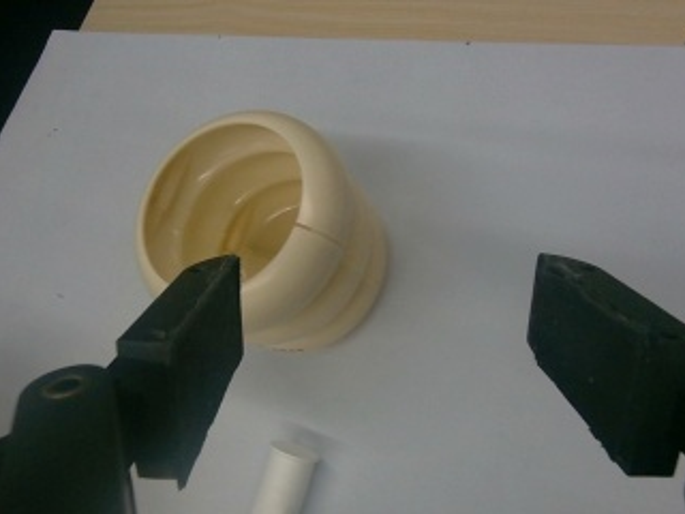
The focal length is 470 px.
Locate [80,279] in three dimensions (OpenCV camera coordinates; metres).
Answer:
(-0.192, 0.016, 0.340)

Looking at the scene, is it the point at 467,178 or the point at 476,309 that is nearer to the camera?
the point at 476,309

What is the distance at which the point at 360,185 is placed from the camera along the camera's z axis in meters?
0.290

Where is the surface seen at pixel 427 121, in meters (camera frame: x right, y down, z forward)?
(0.053, -0.085, 0.290)

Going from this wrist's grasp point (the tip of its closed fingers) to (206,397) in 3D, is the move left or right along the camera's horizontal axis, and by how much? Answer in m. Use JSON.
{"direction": "left", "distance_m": 0.032}

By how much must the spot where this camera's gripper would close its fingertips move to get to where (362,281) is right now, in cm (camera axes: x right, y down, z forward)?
(0.0, 0.4, 11.4)

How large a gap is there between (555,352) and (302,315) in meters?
0.126

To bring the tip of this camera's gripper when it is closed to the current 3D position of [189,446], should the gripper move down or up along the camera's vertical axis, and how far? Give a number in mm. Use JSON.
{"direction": "down", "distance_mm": 21}

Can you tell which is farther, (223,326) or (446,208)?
(446,208)

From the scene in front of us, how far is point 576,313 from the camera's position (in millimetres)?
81

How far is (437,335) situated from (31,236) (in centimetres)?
32.9

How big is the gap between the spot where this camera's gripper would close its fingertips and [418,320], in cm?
14.7

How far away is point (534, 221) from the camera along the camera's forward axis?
25.0 centimetres

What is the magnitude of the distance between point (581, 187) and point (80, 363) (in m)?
0.342

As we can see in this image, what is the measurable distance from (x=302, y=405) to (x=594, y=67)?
25.5cm

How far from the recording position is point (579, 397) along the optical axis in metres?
0.080

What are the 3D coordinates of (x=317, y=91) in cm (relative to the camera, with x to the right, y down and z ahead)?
(-1.7, -11.6, 32.5)

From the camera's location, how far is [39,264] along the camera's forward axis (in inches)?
14.07

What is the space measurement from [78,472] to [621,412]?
7.5 centimetres

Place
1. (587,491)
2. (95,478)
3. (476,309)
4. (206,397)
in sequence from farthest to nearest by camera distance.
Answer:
(476,309)
(587,491)
(206,397)
(95,478)

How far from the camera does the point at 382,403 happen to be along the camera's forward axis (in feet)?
0.806

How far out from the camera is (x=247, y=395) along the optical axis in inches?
10.67

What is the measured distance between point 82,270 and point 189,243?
15.8 centimetres

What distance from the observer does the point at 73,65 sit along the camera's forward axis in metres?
0.422

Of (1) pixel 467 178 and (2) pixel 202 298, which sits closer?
(2) pixel 202 298

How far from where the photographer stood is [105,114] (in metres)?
0.387

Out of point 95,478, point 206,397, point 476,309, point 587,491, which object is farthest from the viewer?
point 476,309
